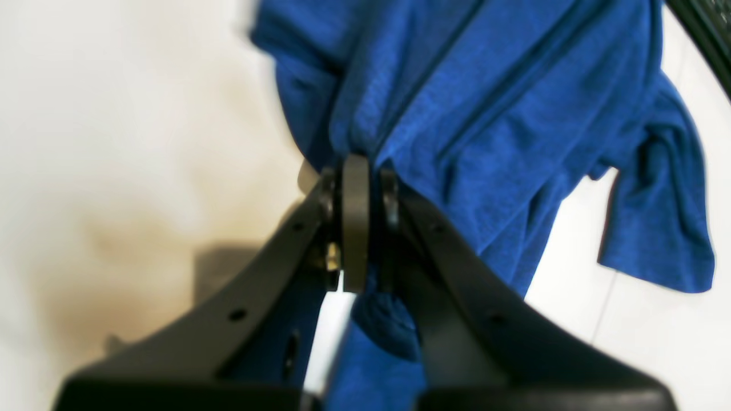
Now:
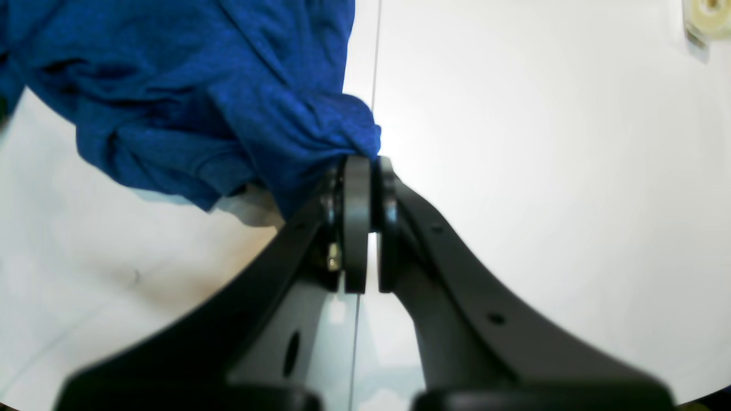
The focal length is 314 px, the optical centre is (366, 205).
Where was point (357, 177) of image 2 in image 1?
on the gripper
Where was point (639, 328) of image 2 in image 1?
out of view
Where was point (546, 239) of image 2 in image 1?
out of view
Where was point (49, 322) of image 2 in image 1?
out of view
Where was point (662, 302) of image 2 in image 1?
out of view
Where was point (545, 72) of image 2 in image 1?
[718, 393]
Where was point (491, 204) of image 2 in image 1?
out of view
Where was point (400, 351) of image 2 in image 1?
out of view
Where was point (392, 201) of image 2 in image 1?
on the gripper
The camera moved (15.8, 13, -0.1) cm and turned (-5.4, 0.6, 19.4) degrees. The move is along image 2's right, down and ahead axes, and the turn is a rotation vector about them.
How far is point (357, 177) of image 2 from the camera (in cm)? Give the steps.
Match in image 1: it moves with the camera, so can't triangulate
Estimated depth ≈ 10.3 cm
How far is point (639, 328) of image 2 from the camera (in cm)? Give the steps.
Match in image 1: out of view, so can't triangulate
Estimated depth ≈ 25.7 cm
